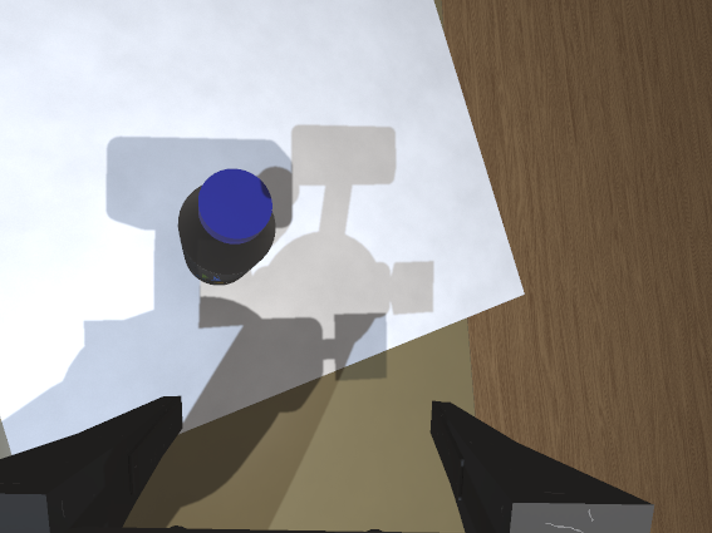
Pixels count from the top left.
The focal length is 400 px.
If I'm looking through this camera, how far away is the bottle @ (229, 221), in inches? 6.4 inches.
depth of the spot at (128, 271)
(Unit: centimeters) 27.2 centimeters.
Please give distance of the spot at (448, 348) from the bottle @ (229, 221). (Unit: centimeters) 25.8 centimeters.
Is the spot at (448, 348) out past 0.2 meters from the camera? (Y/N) Y.
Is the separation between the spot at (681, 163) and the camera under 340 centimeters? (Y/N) Y.
